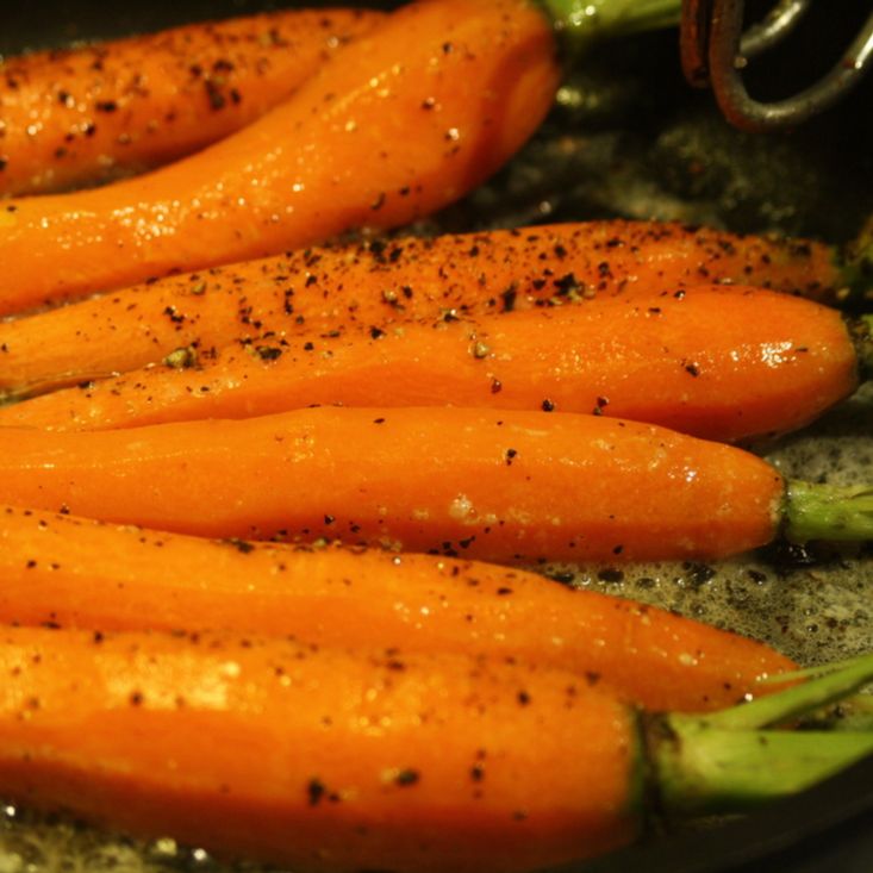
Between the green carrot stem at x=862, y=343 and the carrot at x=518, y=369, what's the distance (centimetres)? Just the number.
5.2
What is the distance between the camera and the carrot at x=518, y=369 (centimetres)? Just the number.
24.6
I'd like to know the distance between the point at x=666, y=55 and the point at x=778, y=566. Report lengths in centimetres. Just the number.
11.6
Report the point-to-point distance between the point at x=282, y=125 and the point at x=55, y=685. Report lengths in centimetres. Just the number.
11.1
